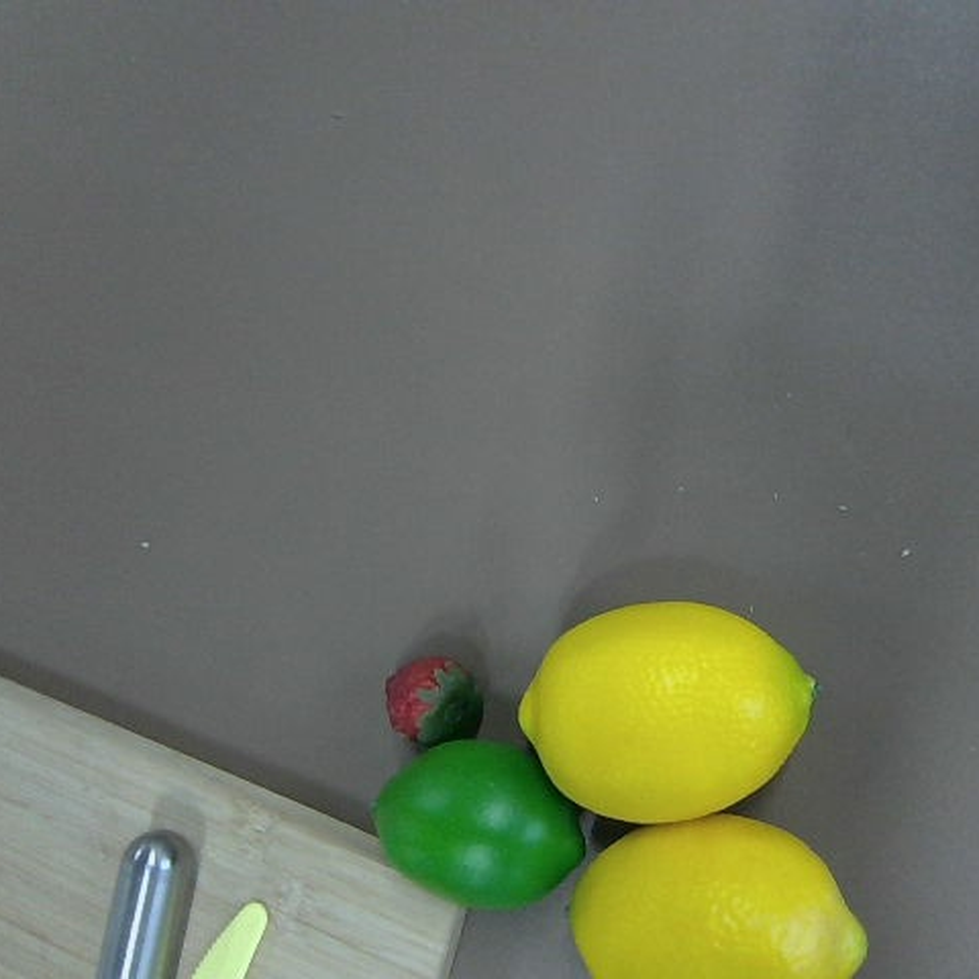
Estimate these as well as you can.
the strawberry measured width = 3.2 cm.
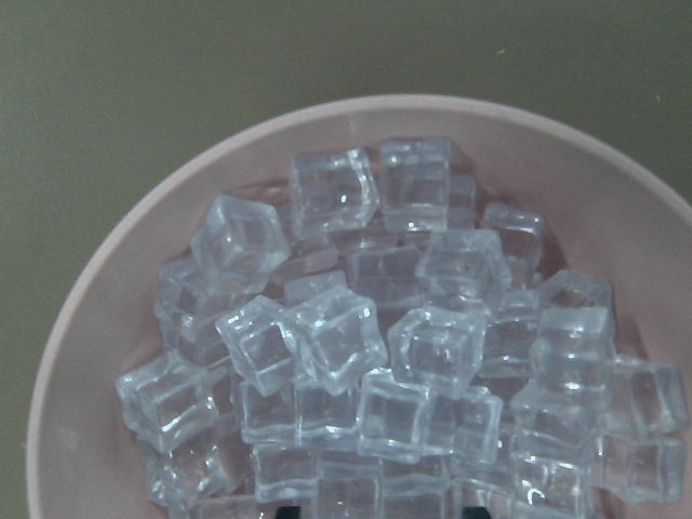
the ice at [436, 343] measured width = 3.0 cm.
